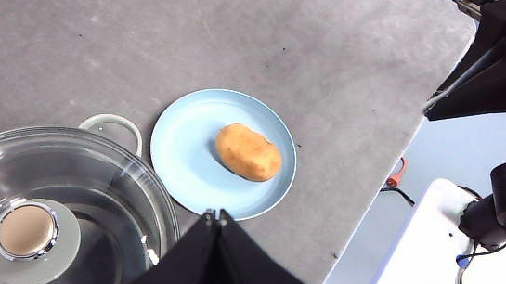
From the wrist camera view, can you tell which is longer in reality, the plate near (185, 158) or the orange-brown potato? Answer in JSON.
=> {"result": "plate"}
Tell me whether the lid knob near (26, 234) is left or right of the plate near (185, 158) in the image. Answer in JSON.
=> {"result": "left"}
If the robot picked up the lid knob and carried it to the orange-brown potato, would that object end up farther from the camera or closer to it than where it started? Answer in JSON.
=> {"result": "farther"}
The orange-brown potato is fixed in place; which horizontal direction should the lid knob be shifted to reach it? Answer in JSON.
=> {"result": "right"}
Relative to where the plate near (185, 158) is, is the lid knob closer to the lens or farther from it? Answer in JSON.
=> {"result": "closer"}
Considering only the image's vertical axis, to reach the orange-brown potato, which way does the lid knob need to move? Answer in JSON.
=> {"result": "up"}
vertically in the picture, does the plate near (185, 158) go down or up to reach the lid knob? Answer in JSON.
=> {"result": "down"}
